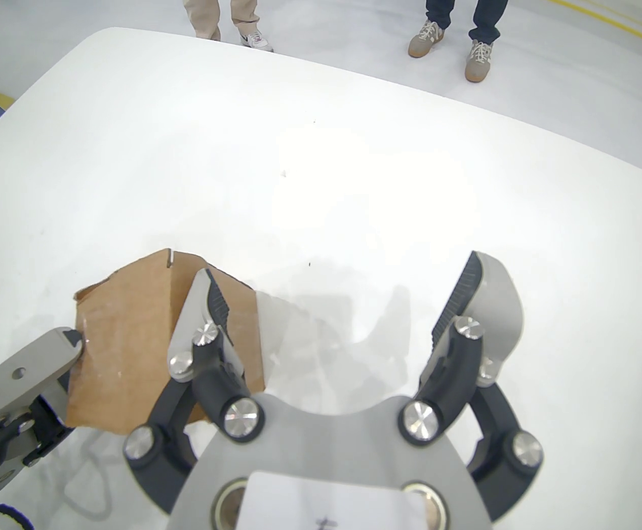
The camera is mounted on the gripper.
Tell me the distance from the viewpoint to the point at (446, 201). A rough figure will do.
23cm
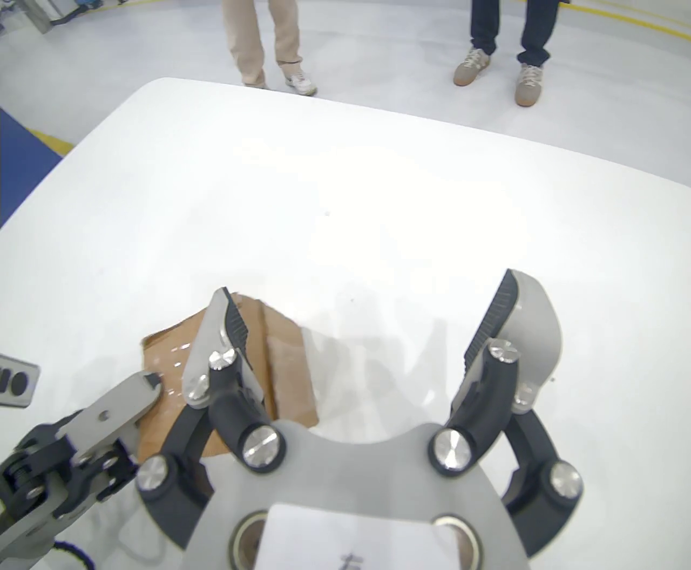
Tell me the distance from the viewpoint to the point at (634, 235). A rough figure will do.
24cm
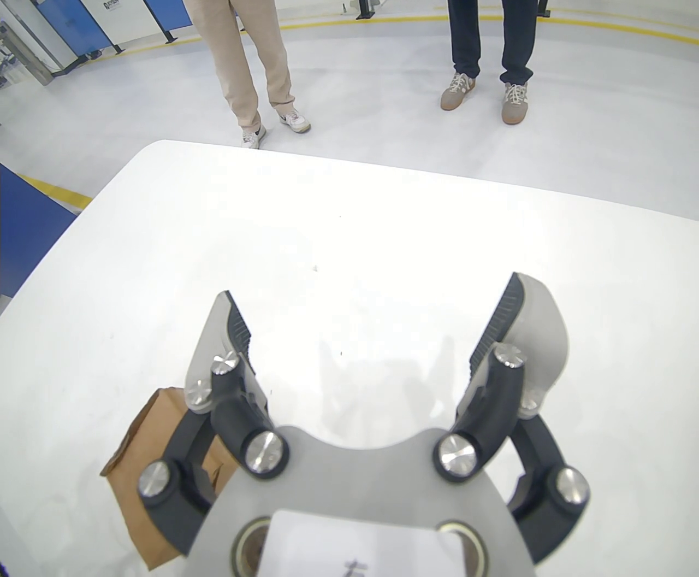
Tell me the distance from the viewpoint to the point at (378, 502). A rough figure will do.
5cm
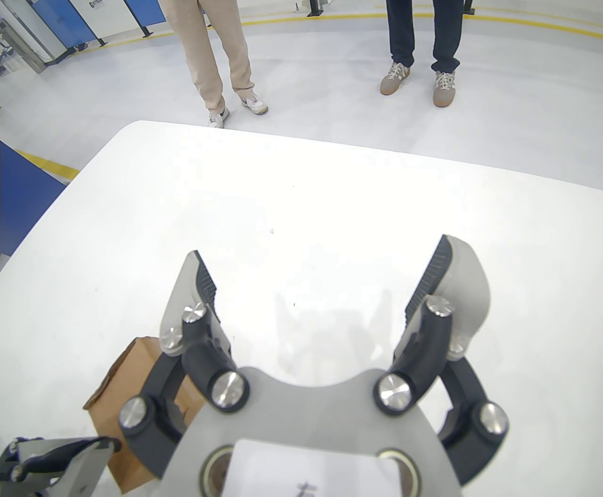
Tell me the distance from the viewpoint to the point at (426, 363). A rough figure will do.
6cm
